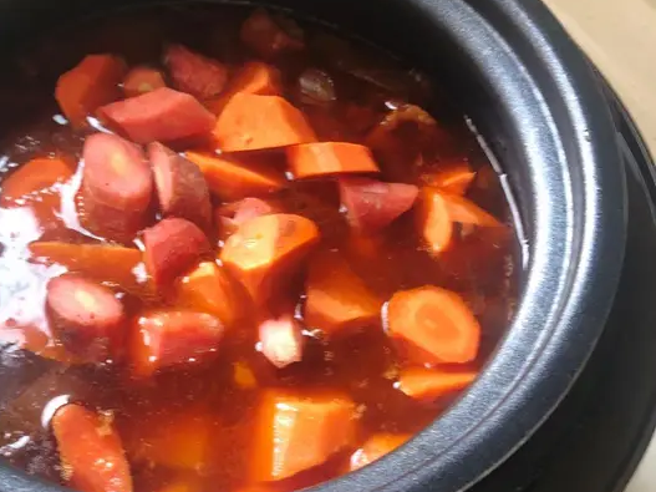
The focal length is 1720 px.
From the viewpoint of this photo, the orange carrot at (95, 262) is 60.7 centimetres away.
